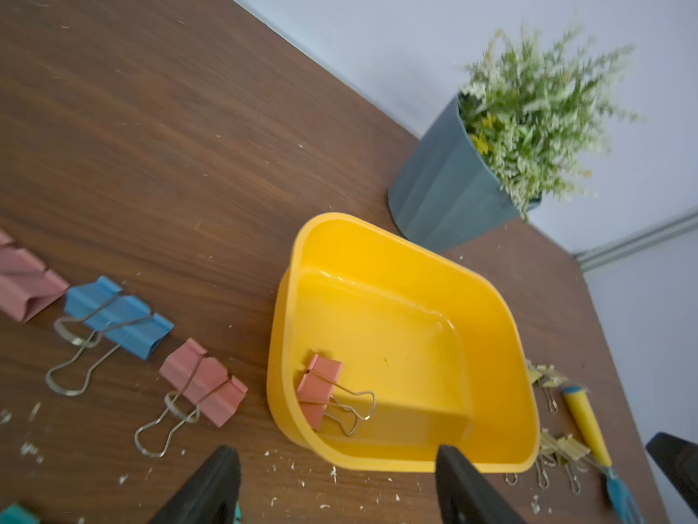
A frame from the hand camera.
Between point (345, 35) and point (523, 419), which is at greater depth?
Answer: Point (345, 35), it's more distant.
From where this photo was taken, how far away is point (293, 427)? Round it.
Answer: Approximately 0.15 meters.
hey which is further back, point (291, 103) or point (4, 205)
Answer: point (291, 103)
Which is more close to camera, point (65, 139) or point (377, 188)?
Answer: Point (65, 139) is closer to the camera.
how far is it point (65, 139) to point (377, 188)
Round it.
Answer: Best guess: 0.29 meters.
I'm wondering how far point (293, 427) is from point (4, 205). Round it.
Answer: Looks like 0.21 meters.
